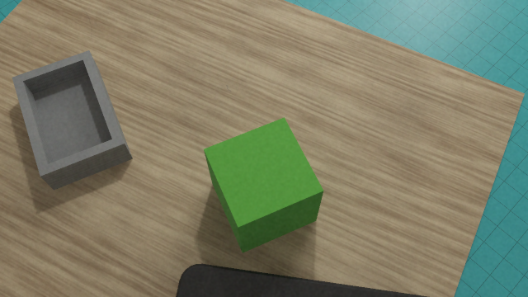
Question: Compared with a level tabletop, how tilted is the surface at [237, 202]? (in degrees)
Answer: 0

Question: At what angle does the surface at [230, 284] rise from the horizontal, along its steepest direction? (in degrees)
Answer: 0

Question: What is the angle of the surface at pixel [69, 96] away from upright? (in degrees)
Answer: 90

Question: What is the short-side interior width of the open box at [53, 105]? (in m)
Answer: 0.04

